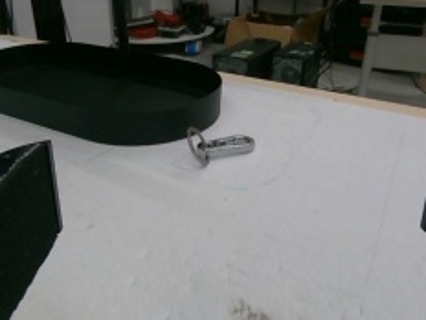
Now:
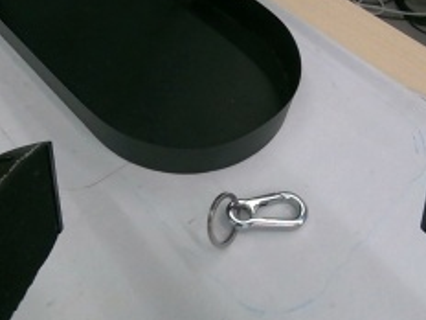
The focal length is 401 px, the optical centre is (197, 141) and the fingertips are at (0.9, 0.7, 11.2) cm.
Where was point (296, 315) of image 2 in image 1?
[269, 185]
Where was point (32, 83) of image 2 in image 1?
[23, 125]
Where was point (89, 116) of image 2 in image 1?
[78, 130]
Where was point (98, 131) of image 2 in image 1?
[87, 135]
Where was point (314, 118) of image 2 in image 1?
[241, 110]
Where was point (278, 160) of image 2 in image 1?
[224, 128]
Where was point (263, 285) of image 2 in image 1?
[239, 177]
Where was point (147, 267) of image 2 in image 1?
[150, 185]
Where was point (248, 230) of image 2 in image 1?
[217, 156]
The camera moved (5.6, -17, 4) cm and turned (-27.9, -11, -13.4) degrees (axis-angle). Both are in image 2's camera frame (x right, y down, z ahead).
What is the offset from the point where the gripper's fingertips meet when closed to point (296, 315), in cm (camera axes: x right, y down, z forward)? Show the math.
Same point in image 1: (269, 185)
Lens distortion: small
Without the rotation = (269, 185) rotated by (27.9, 11, 13.4) degrees = (371, 8)
Parallax in y = 8 - 315 = -307 px
Pixels from centre = 8 - 141 = -133 px
Depth = (focal length · move down - pixels from centre · move ahead) / parallax = (401 · (-17) - (-133) · 4) / (-307) = (-6817 - (-532)) / (-307) = -6285 / (-307) = 20.5 cm
Right of the camera = (x - centre x) · depth / focal length = (296 - 197) · 20.5 / 401 = 5.1 cm
Down from the camera = (y - centre y) · depth / focal length = (315 - 141) · 20.5 / 401 = 8.9 cm
From the fingertips = (right, down, depth) - fingertips = (5.1, 8.9, 20.5) - (0.9, 0.7, 11.2) = (4.2, 8.2, 9.3) cm
Between the fingers? no
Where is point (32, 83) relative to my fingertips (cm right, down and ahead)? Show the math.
Same point in image 1: (23, 125)
Lens distortion: small
Without the rotation = (23, 125) rotated by (27.9, 11, 13.4) degrees = (121, -121)
Parallax in y = -121 - 83 = -204 px
Pixels from centre = -121 - 141 = -262 px
Depth = (focal length · move down - pixels from centre · move ahead) / parallax = (401 · (-17) - (-262) · 4) / (-204) = (-6817 - (-1048)) / (-204) = -5769 / (-204) = 28.3 cm
Right of the camera ≈ -11.8 cm
Down from the camera ≈ -4.1 cm
From the fingertips = (right, down, depth) - fingertips = (-11.8, -4.1, 28.3) - (0.9, 0.7, 11.2) = (-12.7, -4.8, 17.1) cm
Between the fingers? no
